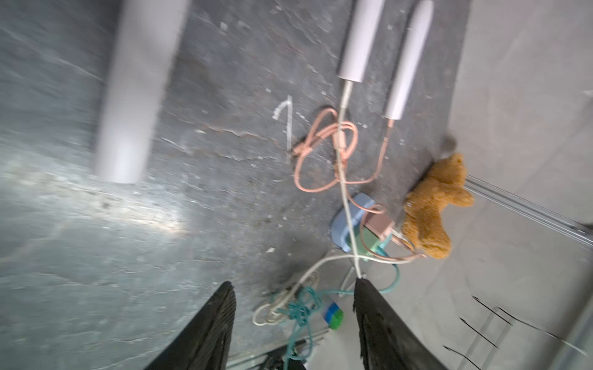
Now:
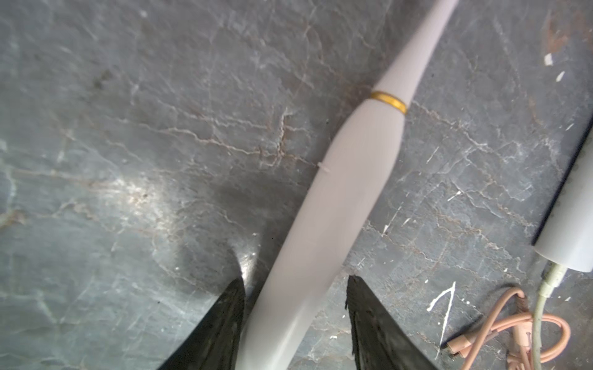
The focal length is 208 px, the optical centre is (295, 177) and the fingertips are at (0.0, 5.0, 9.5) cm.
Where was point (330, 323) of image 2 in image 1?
[194, 116]
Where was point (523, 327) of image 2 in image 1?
[336, 135]
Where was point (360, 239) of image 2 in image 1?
[199, 30]
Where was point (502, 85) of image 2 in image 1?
out of view
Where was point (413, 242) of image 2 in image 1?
[249, 47]
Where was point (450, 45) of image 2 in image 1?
out of view
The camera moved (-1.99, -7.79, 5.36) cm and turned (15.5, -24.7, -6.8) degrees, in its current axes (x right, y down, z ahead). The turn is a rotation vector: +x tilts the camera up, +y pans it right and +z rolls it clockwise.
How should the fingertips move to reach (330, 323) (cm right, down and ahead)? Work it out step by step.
Match in image 1: (194, 116)
Lens distortion: small, but non-square pixels can throw off triangulation
Depth by eye ~ 11.7 cm
Right of the camera ~ 2.0 cm
Down from the camera ~ 7.7 cm
Offset = (right, down, depth) - fingertips = (2.0, 7.7, 11.7) - (0.0, 5.0, 9.5) = (2.0, 2.7, 2.2) cm
Is that point where the fingertips would close? no
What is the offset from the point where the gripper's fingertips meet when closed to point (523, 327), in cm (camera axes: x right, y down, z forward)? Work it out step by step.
Match in image 1: (336, 135)
Lens distortion: small, but non-square pixels can throw off triangulation
Depth by eye ~ 15.8 cm
Right of the camera ~ 17.3 cm
Down from the camera ~ 10.8 cm
Offset = (right, down, depth) - fingertips = (17.3, 10.8, 15.8) - (0.0, 5.0, 9.5) = (17.3, 5.8, 6.3) cm
Is that point where the fingertips would close? no
